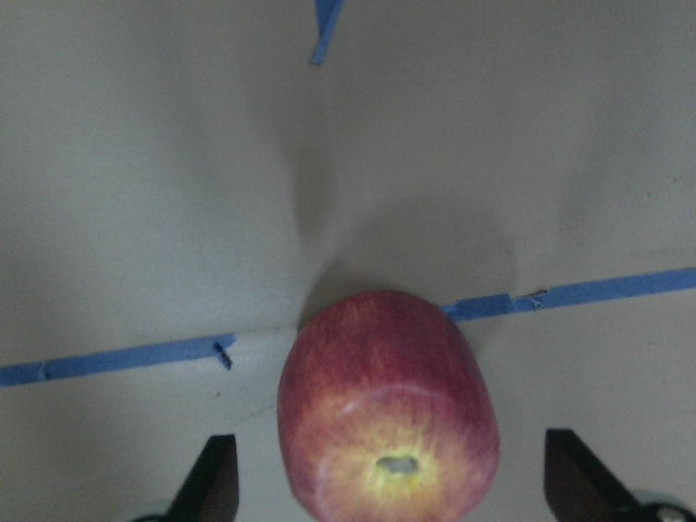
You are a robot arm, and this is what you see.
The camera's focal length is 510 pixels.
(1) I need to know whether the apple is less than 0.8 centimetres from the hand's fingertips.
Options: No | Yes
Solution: No
